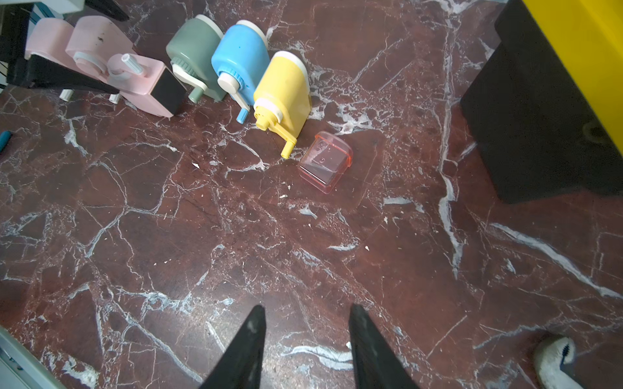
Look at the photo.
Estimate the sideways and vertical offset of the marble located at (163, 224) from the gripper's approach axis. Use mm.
You'd move 203 millimetres left and 89 millimetres down.
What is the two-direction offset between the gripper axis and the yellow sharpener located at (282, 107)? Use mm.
Shift 29 millimetres left and 56 millimetres up.
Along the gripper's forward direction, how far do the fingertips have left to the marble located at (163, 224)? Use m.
0.192 metres ahead.
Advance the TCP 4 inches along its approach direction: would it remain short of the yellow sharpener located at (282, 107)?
Yes.
